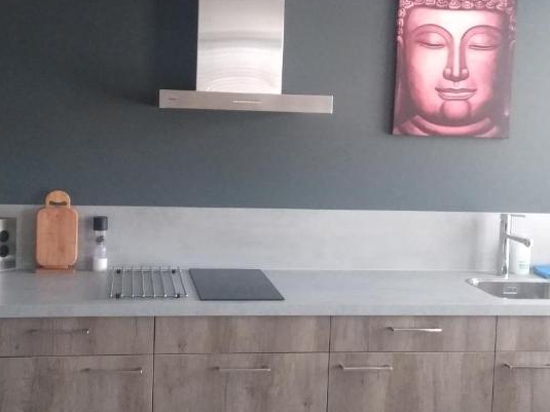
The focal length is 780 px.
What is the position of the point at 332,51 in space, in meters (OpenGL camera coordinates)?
(0.24, 0.65, -3.28)

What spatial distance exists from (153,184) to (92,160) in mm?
266

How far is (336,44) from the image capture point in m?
3.28

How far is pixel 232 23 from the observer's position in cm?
293

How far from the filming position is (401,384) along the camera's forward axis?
283 cm

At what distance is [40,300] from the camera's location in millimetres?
2611

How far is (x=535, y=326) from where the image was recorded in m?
2.88

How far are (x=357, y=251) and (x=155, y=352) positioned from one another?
3.53ft

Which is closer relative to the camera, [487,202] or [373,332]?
[373,332]

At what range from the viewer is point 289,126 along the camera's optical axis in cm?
329

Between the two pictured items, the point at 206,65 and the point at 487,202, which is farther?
the point at 487,202

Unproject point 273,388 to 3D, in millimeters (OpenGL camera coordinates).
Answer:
(-4, -637, -2747)

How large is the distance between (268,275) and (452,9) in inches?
53.4

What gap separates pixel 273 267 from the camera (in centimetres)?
331

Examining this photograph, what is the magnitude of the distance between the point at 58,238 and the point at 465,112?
1775mm

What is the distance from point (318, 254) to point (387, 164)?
0.48 metres

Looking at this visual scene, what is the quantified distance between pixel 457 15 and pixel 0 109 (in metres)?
1.92

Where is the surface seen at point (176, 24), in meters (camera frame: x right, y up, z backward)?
(-0.40, 0.74, -3.14)

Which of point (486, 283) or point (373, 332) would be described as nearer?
point (373, 332)

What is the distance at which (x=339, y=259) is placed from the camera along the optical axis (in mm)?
3353

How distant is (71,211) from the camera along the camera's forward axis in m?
3.09
